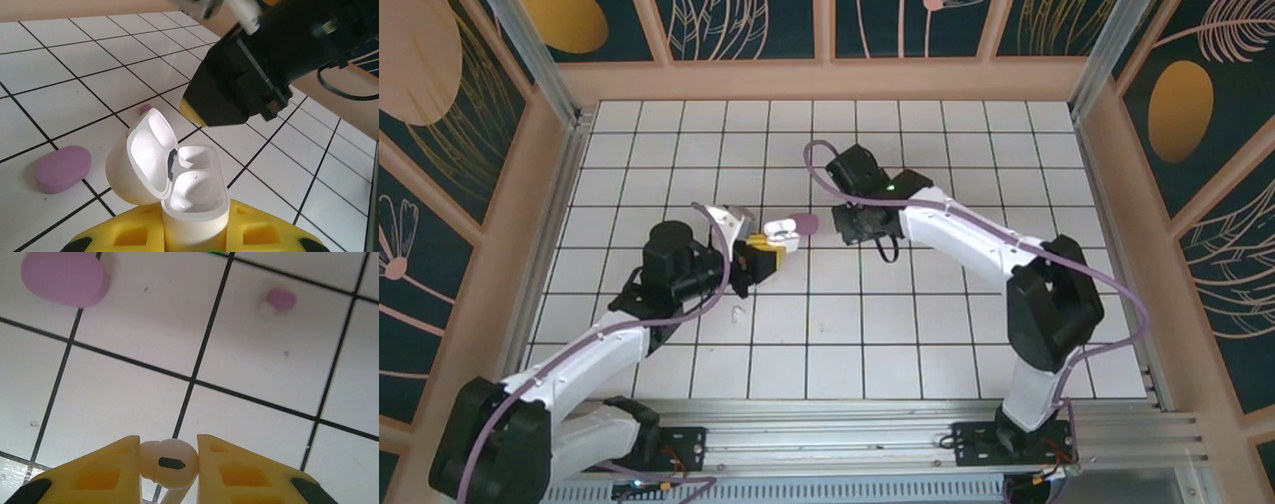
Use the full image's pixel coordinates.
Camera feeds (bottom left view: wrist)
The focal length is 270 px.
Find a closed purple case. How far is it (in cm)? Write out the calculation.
Position in the image: (65, 274)
Edge pixels: (21, 263), (109, 284)
Size in pixels = √((109 - 21)² + (284 - 263)²) = 90 px
Physical size ≈ 6.2 cm
Depth = focal length · physical size / size in pixels = 270 · 6.2 / 90 = 18.6 cm
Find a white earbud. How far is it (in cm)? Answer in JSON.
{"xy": [167, 463], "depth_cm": 8.0}
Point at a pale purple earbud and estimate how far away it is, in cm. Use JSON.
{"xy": [279, 300], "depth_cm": 19.5}
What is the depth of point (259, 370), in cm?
20.6
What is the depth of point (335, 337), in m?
0.205
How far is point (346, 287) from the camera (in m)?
0.206
